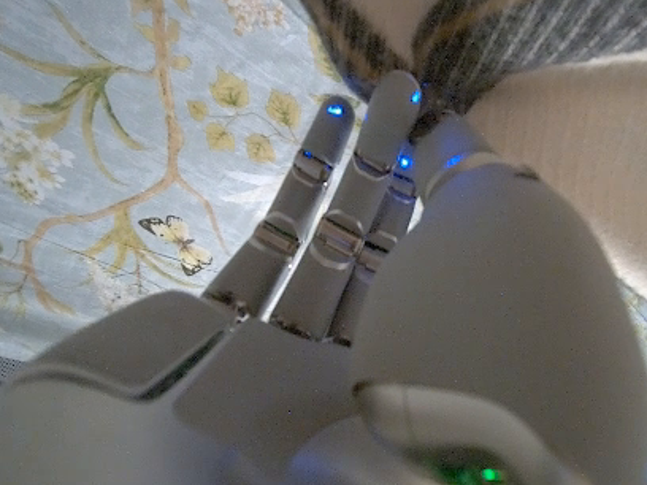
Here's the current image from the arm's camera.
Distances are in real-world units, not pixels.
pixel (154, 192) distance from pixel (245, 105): 0.139 m
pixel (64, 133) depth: 0.379 m
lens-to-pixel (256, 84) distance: 0.342 m
